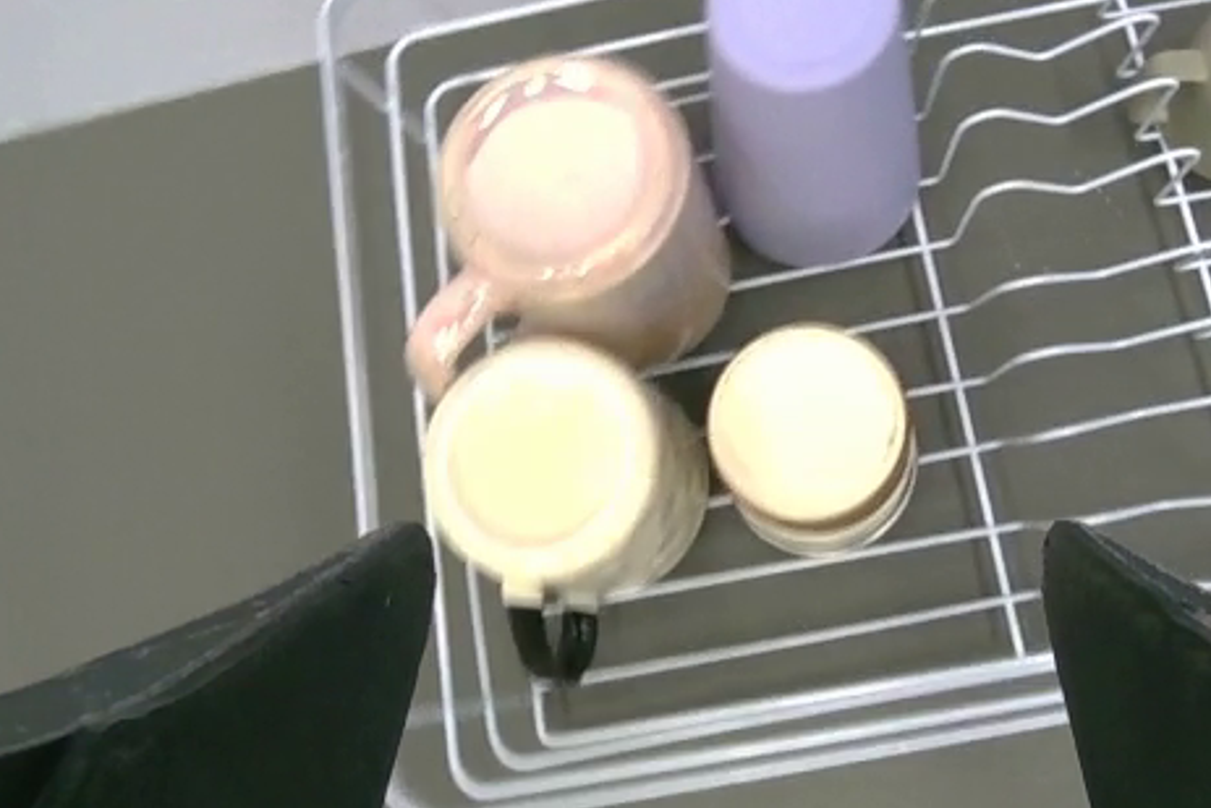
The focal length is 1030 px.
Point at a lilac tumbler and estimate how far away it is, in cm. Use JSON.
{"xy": [809, 74], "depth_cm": 31.1}
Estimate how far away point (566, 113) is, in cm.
32.8
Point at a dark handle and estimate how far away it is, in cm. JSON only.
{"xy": [561, 657], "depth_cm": 36.8}
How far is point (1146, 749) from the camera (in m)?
0.109
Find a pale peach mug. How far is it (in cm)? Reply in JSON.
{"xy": [571, 192], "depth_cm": 32.3}
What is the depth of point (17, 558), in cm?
45.7
